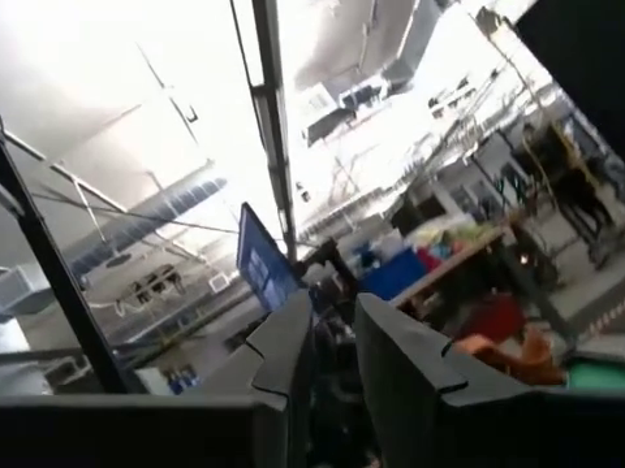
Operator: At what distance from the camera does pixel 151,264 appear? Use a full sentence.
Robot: Seen from the camera, pixel 151,264 lies at a depth of 5.41 m.
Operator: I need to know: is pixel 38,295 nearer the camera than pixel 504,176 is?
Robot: yes
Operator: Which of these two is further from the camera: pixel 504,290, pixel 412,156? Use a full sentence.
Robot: Looking at pixel 504,290 and pixel 412,156, the one further back is pixel 412,156.
